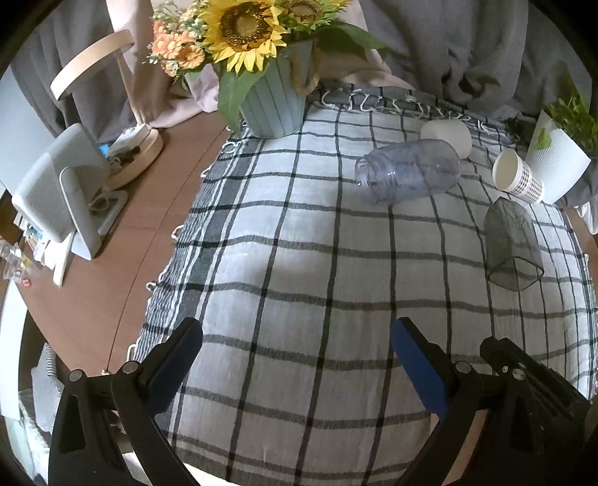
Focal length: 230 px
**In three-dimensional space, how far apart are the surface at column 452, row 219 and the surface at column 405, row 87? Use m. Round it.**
0.34 metres or so.

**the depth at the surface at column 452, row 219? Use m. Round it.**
Looks like 0.23 metres.

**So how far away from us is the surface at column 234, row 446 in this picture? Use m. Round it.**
Estimated at 0.14 metres.

